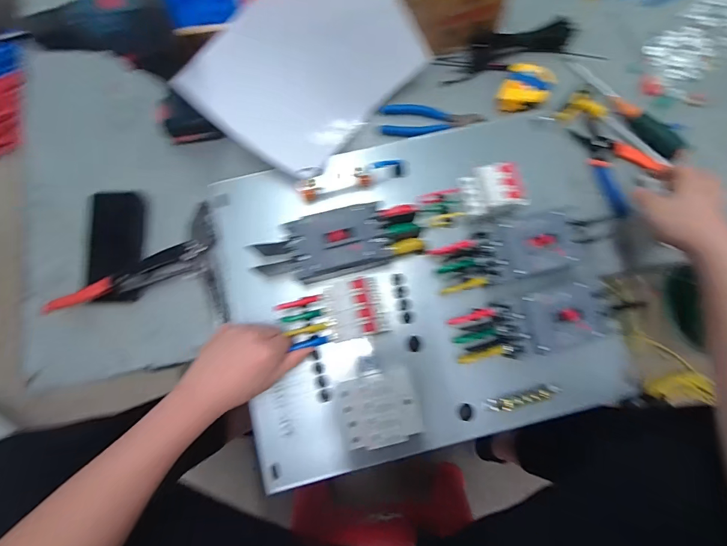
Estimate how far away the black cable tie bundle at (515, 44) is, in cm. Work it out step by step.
Edges: (443, 84), (607, 58)
Real size ≈ 26.3 cm
Apparent size = √((607 − 443)² + (84 − 58)²) = 166 px
Focal length ≈ 380 px
Depth = focal length × real size / apparent size = 380 × 26.3 / 166 = 60.2 cm
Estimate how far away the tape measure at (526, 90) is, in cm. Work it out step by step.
Edges: (498, 87), (554, 87)
Real size ≈ 8.3 cm
Apparent size = 554 − 498 = 56 px
Depth = focal length × real size / apparent size = 380 × 8.3 / 56 = 56.3 cm
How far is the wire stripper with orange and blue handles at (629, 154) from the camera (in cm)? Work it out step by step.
Edges: (587, 119), (658, 172)
Real size ≈ 13.1 cm
Apparent size = √((658 − 587)² + (172 − 119)²) = 89 px
Depth = focal length × real size / apparent size = 380 × 13.1 / 89 = 55.9 cm
